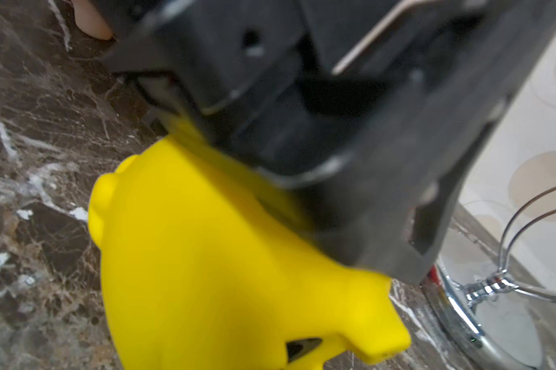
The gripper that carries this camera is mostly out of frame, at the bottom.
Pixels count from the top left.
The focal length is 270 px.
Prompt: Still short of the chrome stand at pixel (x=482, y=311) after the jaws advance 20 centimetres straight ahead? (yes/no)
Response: no

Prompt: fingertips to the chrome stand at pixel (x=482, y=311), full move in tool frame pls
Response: 20.6 centimetres to the right, 10.4 centimetres down, 12.4 centimetres forward

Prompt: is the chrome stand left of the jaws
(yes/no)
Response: no

